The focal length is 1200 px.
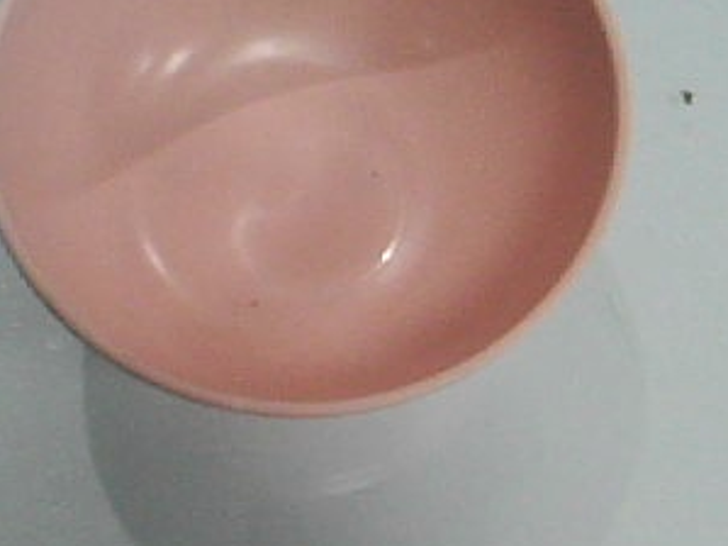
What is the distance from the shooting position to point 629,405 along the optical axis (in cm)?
29.7

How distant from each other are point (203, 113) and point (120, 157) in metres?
0.032

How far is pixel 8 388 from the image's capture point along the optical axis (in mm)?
286

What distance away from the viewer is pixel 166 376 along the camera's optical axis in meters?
0.217

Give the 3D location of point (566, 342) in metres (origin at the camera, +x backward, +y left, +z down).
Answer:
(-0.301, -0.049, 0.017)

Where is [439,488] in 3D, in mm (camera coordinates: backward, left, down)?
(-286, -18, 51)

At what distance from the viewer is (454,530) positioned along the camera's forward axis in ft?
0.929

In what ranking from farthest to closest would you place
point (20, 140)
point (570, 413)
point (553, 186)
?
point (570, 413), point (553, 186), point (20, 140)

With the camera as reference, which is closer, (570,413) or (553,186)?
(553,186)

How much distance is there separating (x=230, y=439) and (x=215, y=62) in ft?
0.295

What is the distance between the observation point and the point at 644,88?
0.325 metres

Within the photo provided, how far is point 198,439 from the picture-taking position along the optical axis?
11.21 inches

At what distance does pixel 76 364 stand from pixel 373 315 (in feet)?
0.243

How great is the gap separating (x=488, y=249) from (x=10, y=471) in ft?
0.408

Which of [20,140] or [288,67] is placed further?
[288,67]

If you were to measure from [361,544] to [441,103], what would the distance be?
108mm

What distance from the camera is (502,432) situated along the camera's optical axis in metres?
0.292

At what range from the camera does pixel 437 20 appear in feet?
0.975

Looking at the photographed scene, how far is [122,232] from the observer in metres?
0.257

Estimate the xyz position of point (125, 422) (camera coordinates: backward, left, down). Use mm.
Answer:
(-285, 58, 36)

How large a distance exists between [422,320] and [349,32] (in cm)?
7.4

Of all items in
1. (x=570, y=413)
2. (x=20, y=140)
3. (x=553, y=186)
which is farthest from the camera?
(x=570, y=413)

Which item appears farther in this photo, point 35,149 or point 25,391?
point 25,391
